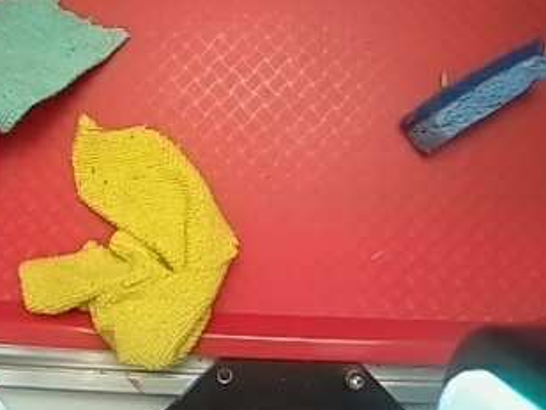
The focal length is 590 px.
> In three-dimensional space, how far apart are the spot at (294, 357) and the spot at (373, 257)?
6.1cm.
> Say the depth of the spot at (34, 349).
26.7cm.
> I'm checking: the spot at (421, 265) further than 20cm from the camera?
Yes.
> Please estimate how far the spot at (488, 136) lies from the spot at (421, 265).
7.2cm.
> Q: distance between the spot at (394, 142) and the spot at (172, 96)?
11.1cm.
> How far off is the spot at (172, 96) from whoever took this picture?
28.2cm.
